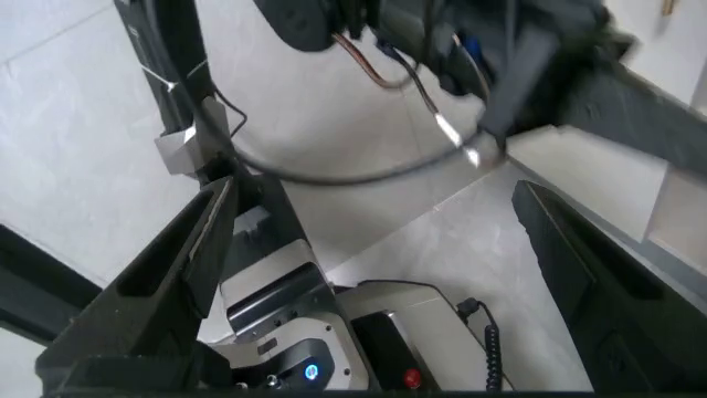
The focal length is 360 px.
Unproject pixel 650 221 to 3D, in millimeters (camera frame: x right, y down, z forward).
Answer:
(546, 45, 661)

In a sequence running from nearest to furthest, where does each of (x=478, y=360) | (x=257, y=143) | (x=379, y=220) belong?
(x=478, y=360)
(x=257, y=143)
(x=379, y=220)

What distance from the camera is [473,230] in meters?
0.988

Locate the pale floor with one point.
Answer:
(90, 132)

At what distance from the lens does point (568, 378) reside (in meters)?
0.696

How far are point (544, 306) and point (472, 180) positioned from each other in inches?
16.57

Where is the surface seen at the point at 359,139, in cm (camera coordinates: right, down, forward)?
(1.7, -13.5, 85.6)

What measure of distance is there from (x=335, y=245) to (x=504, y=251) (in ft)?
1.474

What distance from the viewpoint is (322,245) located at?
1.021m

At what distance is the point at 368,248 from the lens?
1.089 meters

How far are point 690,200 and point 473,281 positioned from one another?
0.451 meters

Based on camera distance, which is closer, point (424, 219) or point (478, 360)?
point (478, 360)

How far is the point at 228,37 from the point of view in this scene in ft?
2.052

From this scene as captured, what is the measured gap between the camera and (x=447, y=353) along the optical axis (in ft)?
1.897

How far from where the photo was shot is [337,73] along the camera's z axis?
29.02 inches

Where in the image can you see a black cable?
(361, 179)

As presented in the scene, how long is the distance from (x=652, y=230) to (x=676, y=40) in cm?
40.3

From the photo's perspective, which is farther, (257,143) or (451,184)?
(451,184)

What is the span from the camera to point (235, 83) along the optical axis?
2.232 ft
